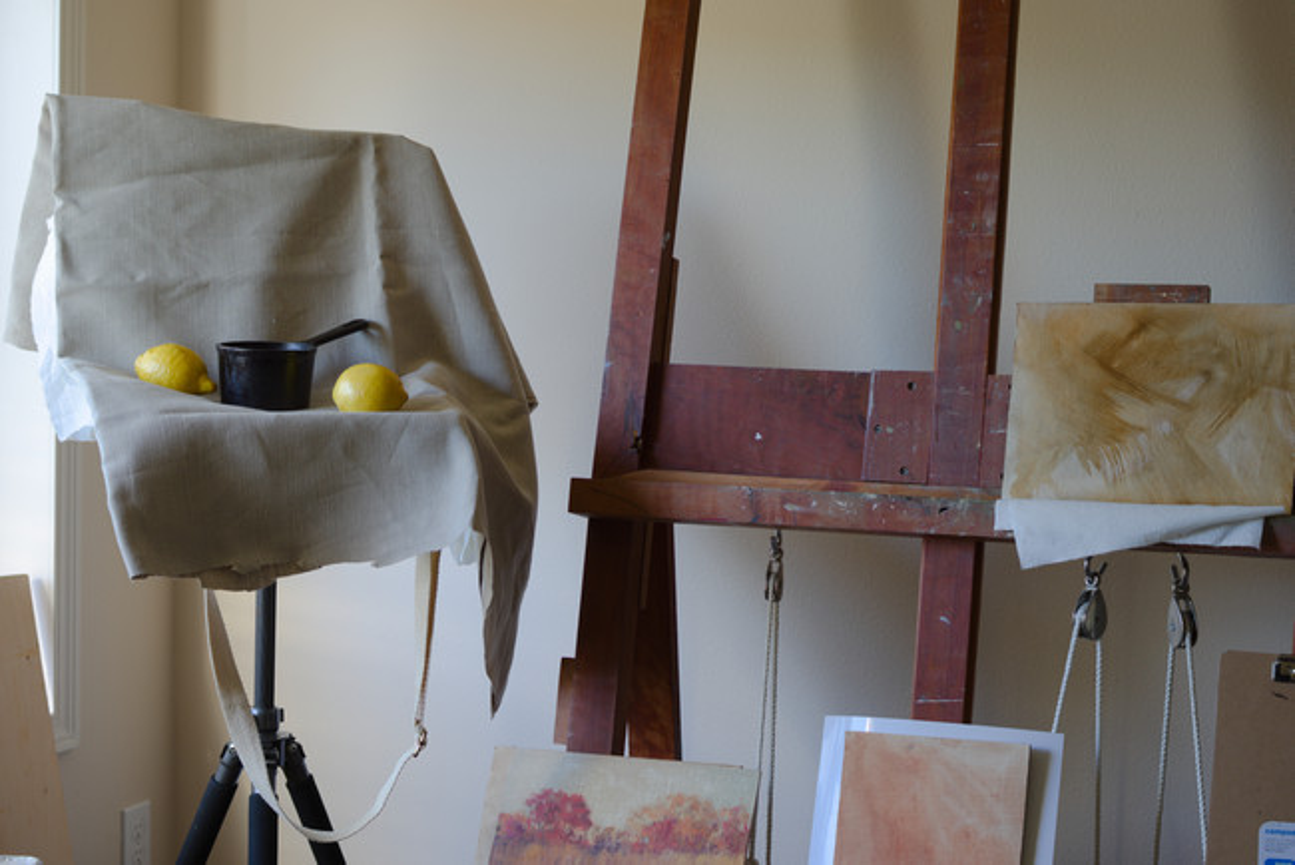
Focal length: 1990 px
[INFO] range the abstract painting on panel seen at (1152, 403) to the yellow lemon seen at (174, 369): 1.02 m.
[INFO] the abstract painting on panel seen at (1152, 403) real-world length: 0.29 m.
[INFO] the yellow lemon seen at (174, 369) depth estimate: 2.07 m.
